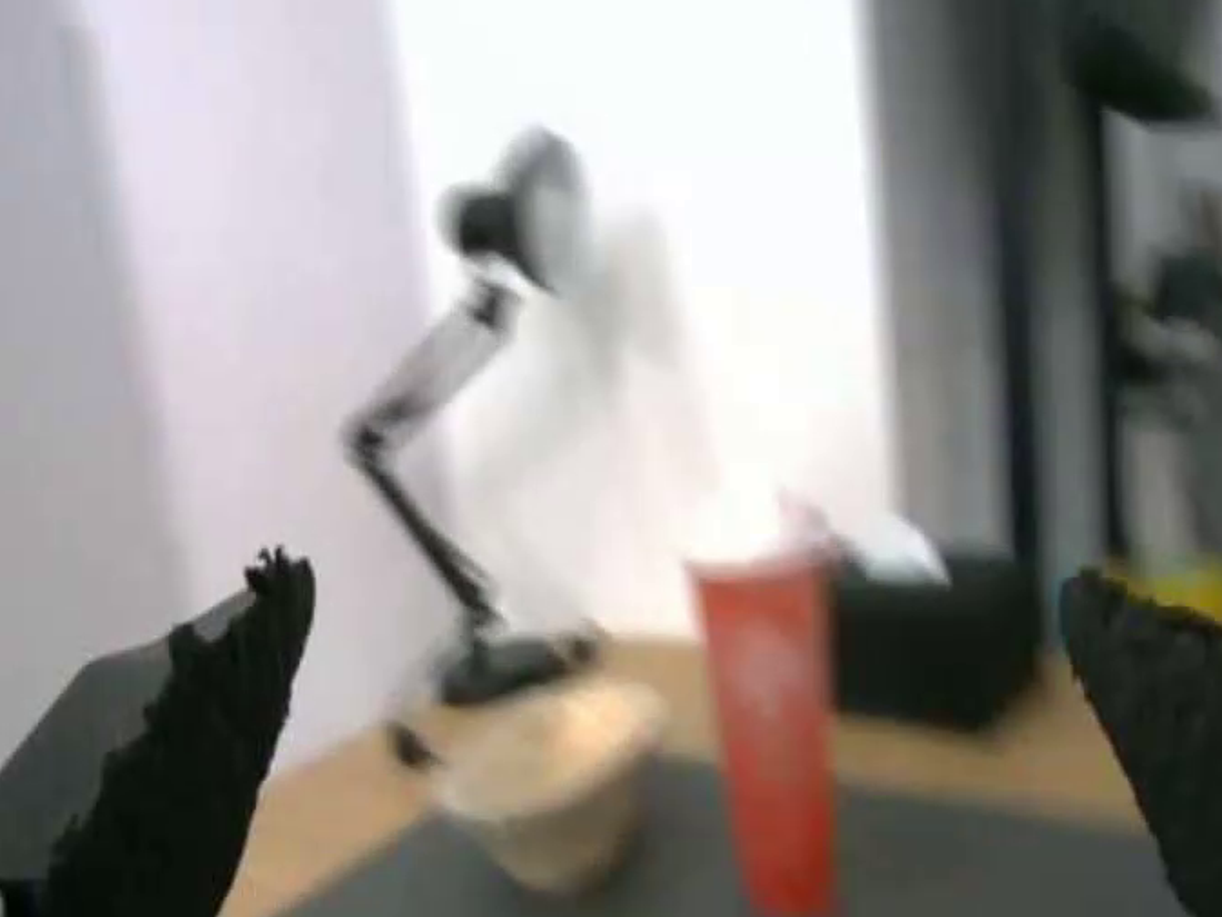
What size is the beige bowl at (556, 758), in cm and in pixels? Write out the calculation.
Actual size ≈ 14.0 cm
Edges: (505, 712), (635, 831)
Size in the image = sqrt((635 - 505)^2 + (831 - 712)^2) = 176 px
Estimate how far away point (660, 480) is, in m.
1.110
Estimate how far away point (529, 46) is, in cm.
112.6
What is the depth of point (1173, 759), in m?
0.098
